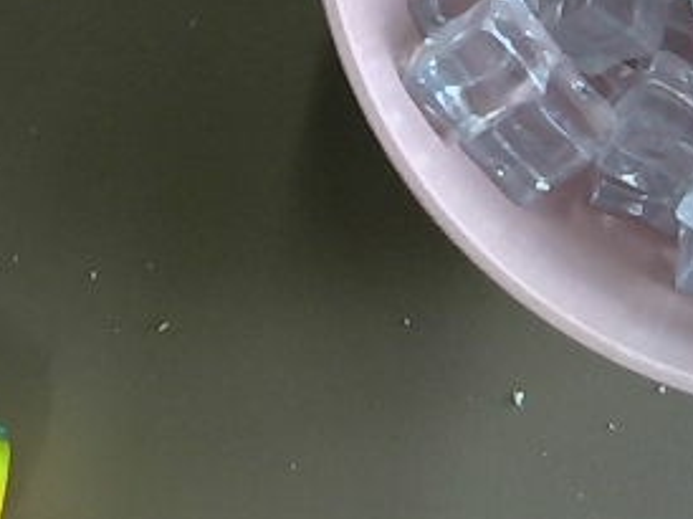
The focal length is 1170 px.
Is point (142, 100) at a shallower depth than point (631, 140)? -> No.
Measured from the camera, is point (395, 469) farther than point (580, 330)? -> Yes.
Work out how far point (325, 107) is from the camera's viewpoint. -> 12.4 inches or so.
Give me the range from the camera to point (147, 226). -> 12.9 inches or so.
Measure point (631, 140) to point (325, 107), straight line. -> Around 3.8 inches.
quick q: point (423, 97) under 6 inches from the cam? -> No.
